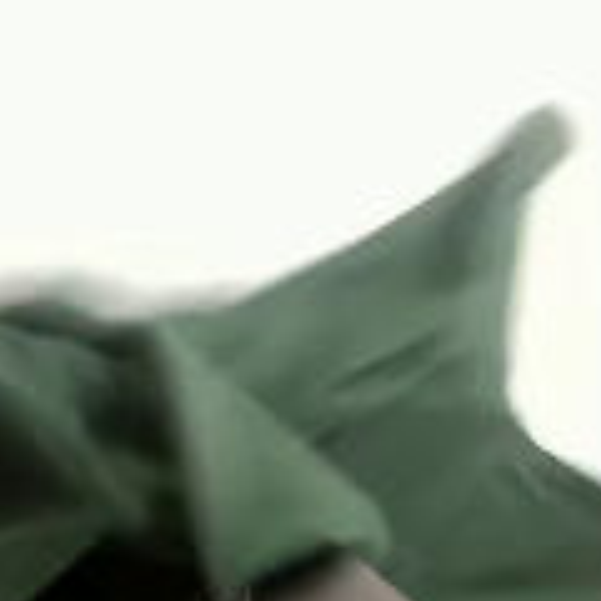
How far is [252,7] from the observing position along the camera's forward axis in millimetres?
413

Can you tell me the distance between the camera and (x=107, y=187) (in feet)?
1.195

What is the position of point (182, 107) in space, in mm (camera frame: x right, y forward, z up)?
(-38, 388, 62)

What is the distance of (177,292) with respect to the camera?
392 mm

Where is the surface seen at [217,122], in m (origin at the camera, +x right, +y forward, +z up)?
(-0.028, 0.401, 0.059)

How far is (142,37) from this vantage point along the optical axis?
371 mm

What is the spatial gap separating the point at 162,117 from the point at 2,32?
6.8cm

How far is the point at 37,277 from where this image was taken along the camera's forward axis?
1.128 feet

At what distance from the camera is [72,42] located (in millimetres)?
348

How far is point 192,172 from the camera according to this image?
39.3 cm

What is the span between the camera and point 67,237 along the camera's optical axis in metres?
0.352

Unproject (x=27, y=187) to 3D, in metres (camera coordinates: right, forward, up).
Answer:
(-0.077, 0.339, 0.032)

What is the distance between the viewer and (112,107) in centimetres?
36.4

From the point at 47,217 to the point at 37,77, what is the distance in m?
0.040
